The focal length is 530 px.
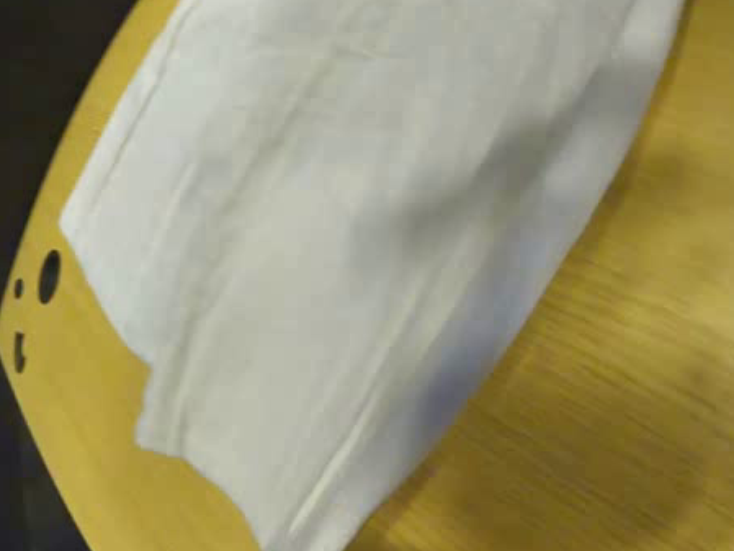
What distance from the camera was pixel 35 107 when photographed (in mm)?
415

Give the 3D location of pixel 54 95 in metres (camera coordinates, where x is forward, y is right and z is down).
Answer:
(0.427, -0.298, -0.217)

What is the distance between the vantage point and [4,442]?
1.491ft

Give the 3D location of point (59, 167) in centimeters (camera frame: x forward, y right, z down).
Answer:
(44.8, -29.9, -13.3)

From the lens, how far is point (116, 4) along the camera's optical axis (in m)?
0.431

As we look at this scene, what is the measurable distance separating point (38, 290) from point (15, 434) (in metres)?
0.222

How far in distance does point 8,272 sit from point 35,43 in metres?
0.282

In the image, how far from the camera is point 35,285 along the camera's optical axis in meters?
0.419

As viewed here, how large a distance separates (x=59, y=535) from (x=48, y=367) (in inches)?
11.20

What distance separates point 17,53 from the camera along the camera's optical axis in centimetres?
36.7

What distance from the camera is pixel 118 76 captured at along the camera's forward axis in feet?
1.366

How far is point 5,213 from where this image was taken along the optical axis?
1.438 feet

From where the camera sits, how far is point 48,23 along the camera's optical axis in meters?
0.378

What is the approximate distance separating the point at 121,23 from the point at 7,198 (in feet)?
0.796

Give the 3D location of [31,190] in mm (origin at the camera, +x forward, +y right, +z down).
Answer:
(458, -341, -113)

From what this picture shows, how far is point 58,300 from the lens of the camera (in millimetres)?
375
